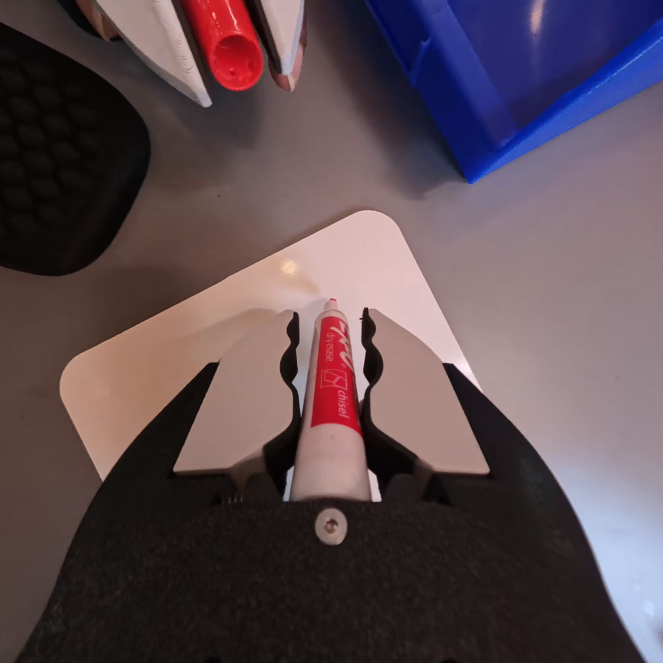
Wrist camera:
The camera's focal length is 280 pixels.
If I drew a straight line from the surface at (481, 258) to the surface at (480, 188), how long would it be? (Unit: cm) Approximately 4.4 cm.
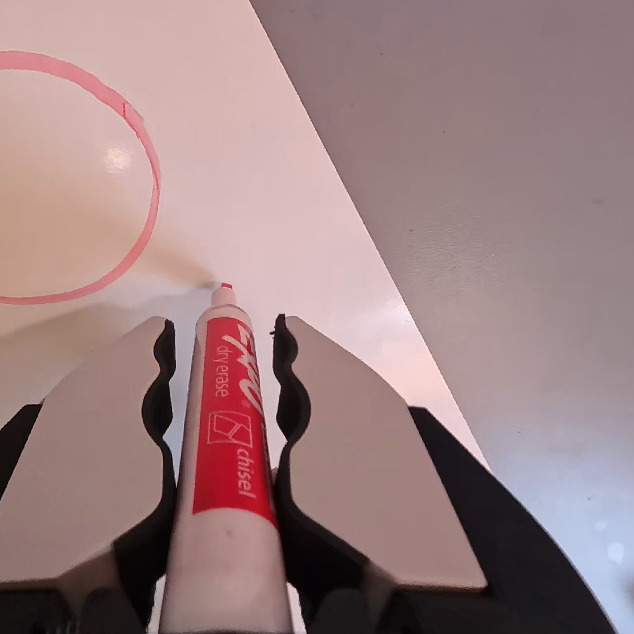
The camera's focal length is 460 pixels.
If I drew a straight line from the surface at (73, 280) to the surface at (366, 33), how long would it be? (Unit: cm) Approximately 13.1 cm.
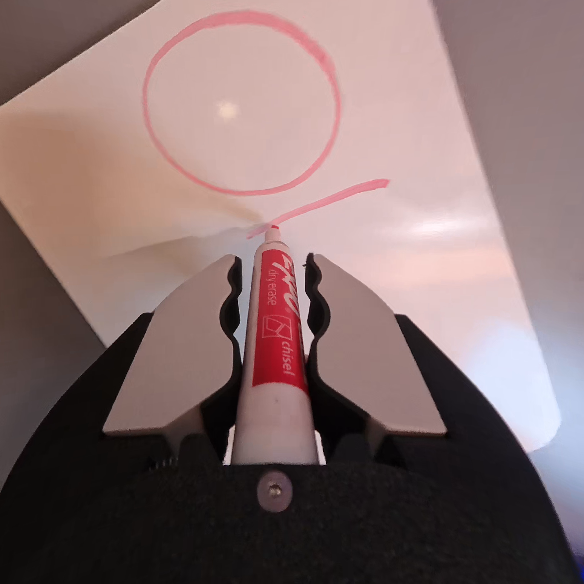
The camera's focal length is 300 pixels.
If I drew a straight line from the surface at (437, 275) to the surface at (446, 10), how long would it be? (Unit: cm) Approximately 12.8 cm.
